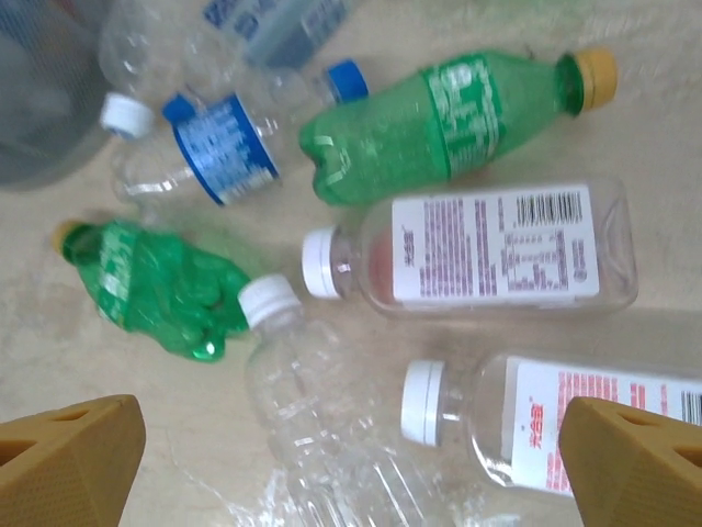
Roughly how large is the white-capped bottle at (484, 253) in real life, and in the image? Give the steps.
True size: about 15.6 cm
Edges: (302, 268), (631, 241)
Apparent size = sqrt((631 - 302)^2 + (268 - 241)^2) = 330 px
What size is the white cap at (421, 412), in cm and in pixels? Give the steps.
True size: about 3.8 cm
Edges: (419, 443), (425, 360)
Apparent size = sqrt((425 - 419)^2 + (443 - 360)^2) = 83 px
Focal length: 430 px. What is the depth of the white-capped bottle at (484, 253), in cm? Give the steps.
Depth = focal length * true size / apparent size = 430 * 15.6 / 330 = 20.3 cm
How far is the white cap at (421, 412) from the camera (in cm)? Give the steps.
Depth = focal length * true size / apparent size = 430 * 3.8 / 83 = 19.7 cm
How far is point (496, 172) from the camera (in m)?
0.25
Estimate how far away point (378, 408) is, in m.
0.22
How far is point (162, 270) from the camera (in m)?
0.26
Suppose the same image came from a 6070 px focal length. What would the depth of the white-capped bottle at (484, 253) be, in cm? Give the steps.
Depth = focal length * true size / apparent size = 6070 * 15.6 / 330 = 286.9 cm
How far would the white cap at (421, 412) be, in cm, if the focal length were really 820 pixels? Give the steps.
Depth = focal length * true size / apparent size = 820 * 3.8 / 83 = 37.5 cm
